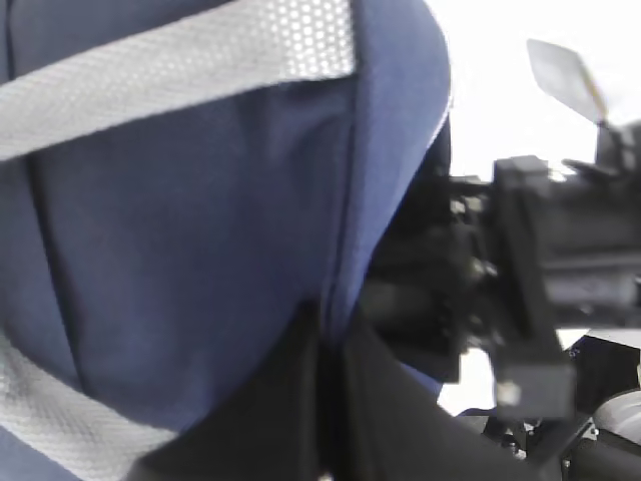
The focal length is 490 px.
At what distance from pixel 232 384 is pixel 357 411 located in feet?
0.200

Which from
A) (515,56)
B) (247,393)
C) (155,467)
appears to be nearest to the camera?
(155,467)

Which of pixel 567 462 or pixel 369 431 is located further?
pixel 567 462

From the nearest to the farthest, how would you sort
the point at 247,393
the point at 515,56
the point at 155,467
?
the point at 155,467 < the point at 247,393 < the point at 515,56

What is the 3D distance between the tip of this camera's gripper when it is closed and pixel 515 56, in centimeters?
48.1

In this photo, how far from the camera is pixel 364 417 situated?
71mm

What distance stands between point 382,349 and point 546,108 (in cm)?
53.7

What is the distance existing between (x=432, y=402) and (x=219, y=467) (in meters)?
0.036

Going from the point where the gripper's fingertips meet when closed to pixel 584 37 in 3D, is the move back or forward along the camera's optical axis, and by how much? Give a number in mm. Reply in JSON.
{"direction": "forward", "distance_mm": 467}

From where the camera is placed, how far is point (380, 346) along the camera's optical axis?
0.312 feet

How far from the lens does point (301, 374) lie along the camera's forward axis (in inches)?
3.28

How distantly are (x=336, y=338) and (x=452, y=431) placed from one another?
0.037 metres

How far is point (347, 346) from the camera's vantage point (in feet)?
0.310

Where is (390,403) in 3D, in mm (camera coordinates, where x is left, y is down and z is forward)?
(-11, 27, 75)

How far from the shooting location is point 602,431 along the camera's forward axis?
2.057ft

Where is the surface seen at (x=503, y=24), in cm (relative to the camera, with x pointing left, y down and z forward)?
(-18.3, -20.0, 49.8)

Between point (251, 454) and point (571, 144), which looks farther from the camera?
point (571, 144)

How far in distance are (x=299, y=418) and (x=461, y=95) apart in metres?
0.445

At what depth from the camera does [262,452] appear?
0.059m

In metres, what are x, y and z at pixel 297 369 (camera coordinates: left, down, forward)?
(0.004, 0.025, 0.085)

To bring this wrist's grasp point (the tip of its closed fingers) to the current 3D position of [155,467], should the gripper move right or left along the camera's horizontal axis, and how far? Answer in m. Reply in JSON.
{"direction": "left", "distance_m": 0.020}

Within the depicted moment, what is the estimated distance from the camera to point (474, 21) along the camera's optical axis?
0.474 meters

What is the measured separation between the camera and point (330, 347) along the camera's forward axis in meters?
0.107

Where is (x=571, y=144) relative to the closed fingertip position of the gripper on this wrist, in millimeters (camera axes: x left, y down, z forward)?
(-293, -125, 465)

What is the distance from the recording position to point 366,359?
0.089 meters
